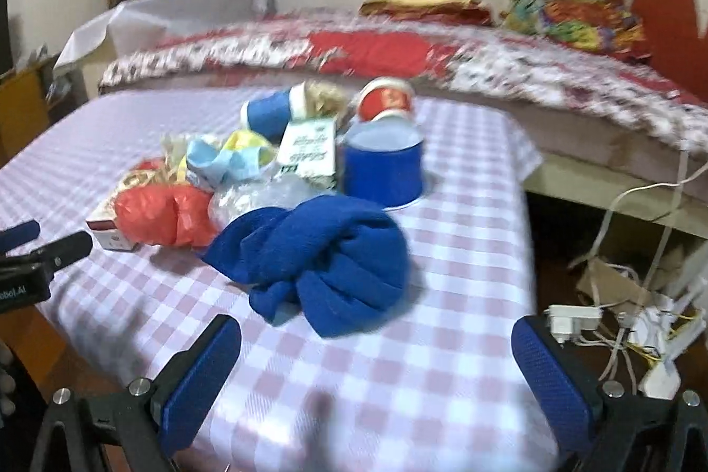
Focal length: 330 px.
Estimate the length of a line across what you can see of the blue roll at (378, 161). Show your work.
Actual size: about 6.6 cm
Edges: (344, 161), (421, 162)
Size in pixels = sqrt((421 - 344)^2 + (162 - 161)^2) = 77 px
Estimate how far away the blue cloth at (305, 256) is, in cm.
19.1
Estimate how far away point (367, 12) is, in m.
1.067
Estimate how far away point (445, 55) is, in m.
0.516
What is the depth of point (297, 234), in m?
0.176
